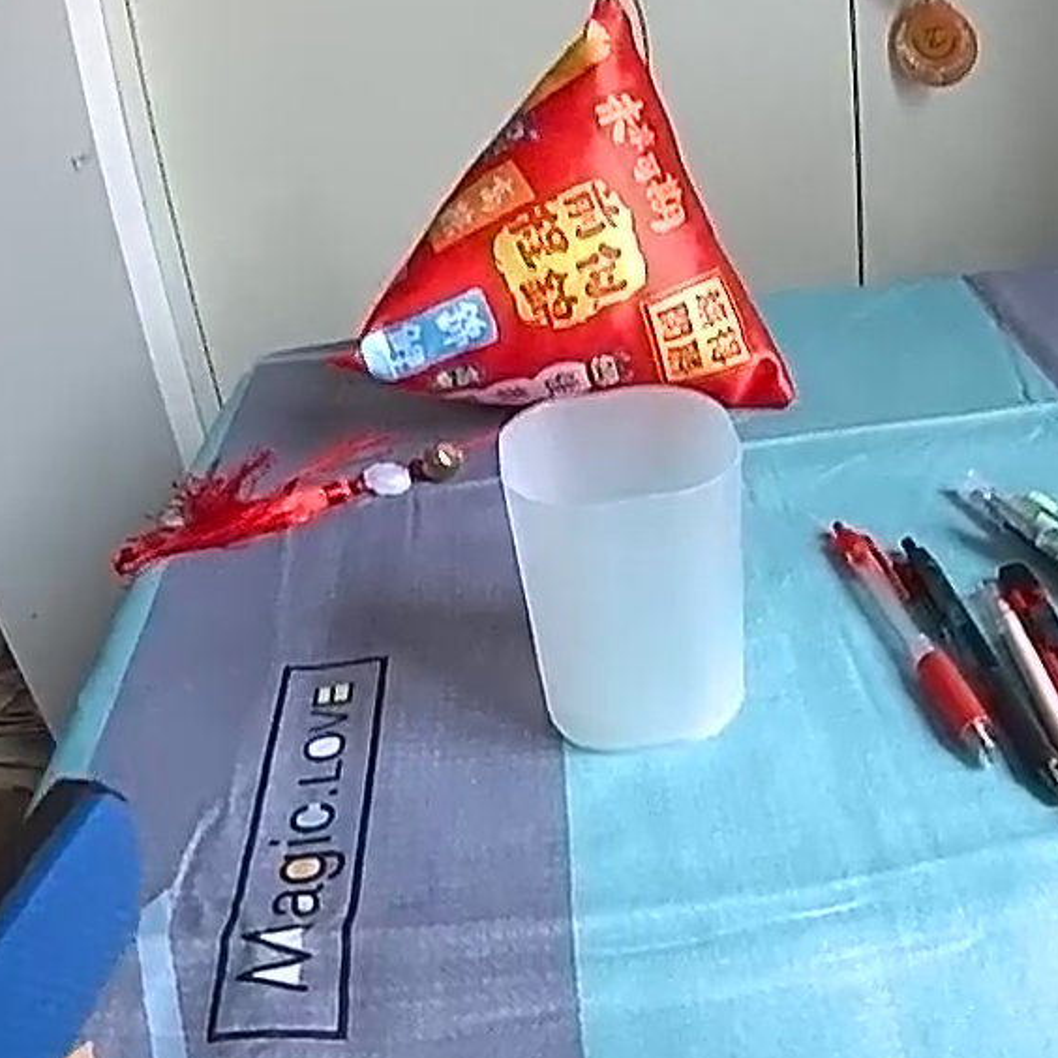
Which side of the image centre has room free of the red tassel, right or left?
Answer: Right.
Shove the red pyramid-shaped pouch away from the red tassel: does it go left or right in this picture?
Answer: Right.
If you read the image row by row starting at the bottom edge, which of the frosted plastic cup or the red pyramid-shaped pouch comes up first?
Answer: The frosted plastic cup.
